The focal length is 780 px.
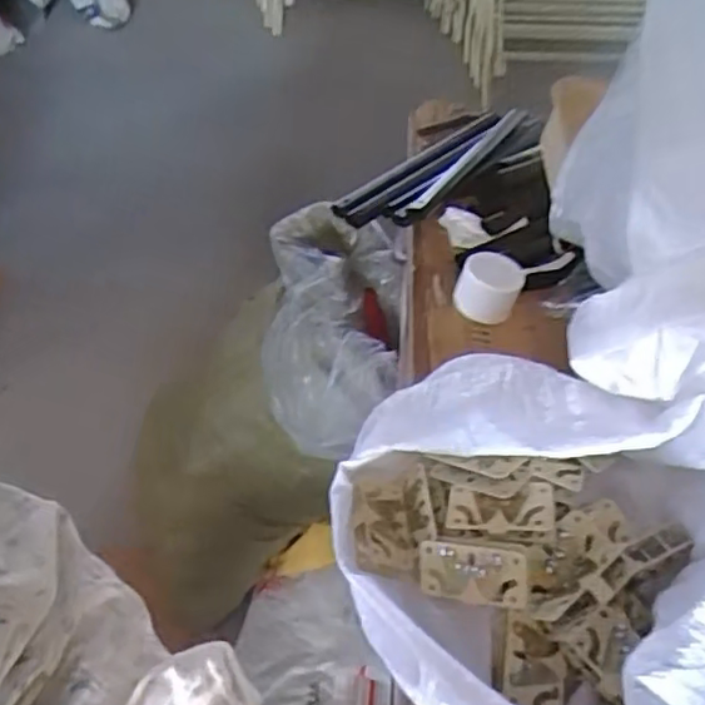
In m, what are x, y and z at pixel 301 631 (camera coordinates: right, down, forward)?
(-0.096, 0.522, 1.474)

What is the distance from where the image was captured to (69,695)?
0.351 m

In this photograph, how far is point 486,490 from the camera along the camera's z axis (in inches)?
23.99

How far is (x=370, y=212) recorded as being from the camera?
96.9 cm

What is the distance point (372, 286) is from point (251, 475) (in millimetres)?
379

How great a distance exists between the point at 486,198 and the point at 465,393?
0.474m

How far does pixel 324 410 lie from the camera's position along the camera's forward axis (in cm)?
119.3

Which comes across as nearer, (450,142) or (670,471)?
(670,471)

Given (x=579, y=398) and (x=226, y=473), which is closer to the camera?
(x=579, y=398)

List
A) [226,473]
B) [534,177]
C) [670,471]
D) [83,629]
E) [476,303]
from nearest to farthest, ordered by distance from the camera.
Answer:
[83,629], [670,471], [476,303], [534,177], [226,473]

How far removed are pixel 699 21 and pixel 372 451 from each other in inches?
17.30

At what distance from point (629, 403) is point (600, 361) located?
0.040m

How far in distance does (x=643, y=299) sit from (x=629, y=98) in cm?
33.4

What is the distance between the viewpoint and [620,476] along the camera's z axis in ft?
2.042

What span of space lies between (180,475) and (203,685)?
1.100 meters

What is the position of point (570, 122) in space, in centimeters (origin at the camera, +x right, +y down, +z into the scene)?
(28.4, -30.1, 101.1)

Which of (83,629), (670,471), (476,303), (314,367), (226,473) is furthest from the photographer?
(226,473)

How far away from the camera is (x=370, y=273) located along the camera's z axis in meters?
1.309

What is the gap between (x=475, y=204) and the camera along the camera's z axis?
1037mm

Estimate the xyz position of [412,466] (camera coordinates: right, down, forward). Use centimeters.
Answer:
(5.0, 9.5, 65.5)

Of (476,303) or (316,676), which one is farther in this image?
(316,676)

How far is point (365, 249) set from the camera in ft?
4.499

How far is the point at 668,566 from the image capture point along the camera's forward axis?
588mm
